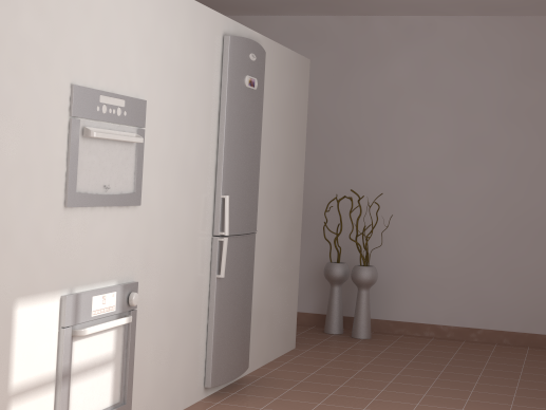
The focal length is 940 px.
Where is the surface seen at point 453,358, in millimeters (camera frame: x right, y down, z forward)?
(1231, 1045, 6389)

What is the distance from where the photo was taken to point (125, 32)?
3.84 metres

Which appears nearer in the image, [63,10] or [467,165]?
[63,10]

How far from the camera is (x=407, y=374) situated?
19.0ft

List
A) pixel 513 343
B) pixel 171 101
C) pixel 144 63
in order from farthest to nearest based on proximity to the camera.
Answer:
pixel 513 343
pixel 171 101
pixel 144 63

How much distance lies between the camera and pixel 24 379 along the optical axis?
331 centimetres

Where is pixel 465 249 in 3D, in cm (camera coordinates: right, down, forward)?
(148, 34, 718)

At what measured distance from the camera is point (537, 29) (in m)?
6.99

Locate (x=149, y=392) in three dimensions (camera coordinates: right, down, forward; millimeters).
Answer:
(-556, 844, 4293)

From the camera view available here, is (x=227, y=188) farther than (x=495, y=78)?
No

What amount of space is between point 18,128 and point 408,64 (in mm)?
4632

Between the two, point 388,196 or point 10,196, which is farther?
point 388,196

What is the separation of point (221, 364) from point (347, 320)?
2.61 m

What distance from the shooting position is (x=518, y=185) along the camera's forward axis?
7.05 m

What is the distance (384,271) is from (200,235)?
293cm

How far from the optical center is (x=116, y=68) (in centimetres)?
380

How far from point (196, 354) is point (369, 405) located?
37.2 inches

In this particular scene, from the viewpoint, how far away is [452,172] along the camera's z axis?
720 cm

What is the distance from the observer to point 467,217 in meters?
7.17

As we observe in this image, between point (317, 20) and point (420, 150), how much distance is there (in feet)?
4.44

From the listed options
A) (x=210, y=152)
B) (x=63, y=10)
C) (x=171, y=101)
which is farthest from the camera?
(x=210, y=152)

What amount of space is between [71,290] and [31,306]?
0.27m

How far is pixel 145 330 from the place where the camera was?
4207 mm
